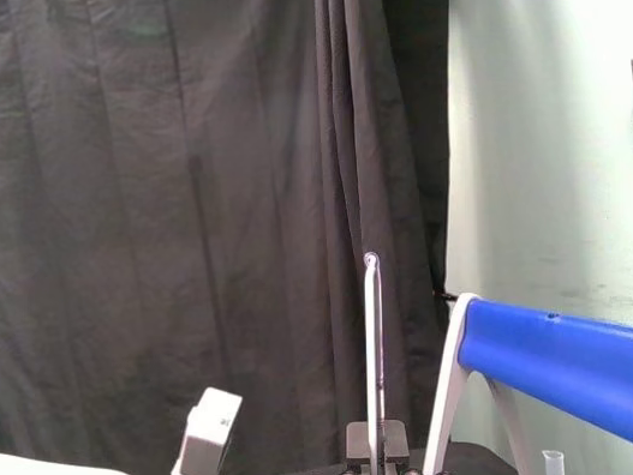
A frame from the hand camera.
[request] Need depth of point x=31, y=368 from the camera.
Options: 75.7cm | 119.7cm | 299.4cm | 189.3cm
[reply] 119.7cm
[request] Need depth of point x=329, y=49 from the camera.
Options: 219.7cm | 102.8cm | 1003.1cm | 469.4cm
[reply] 102.8cm
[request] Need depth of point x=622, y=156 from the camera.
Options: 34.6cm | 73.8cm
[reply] 73.8cm
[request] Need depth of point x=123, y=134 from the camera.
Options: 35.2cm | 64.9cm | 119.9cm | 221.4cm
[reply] 119.9cm
